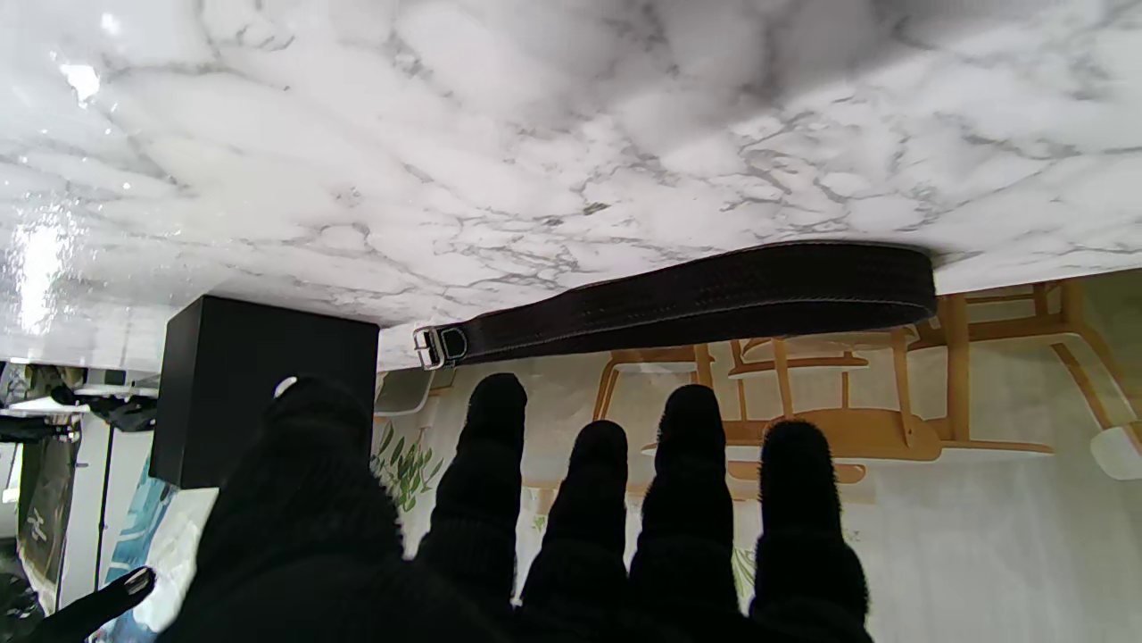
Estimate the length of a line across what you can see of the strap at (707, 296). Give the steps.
Actual size: about 33.6 cm
Edges: (472, 319), (931, 276)
Size in the image = sqrt((931 - 472)^2 + (319 - 276)^2) = 461 px
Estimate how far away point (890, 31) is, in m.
0.128
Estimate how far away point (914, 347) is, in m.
0.558
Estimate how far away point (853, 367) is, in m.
0.581
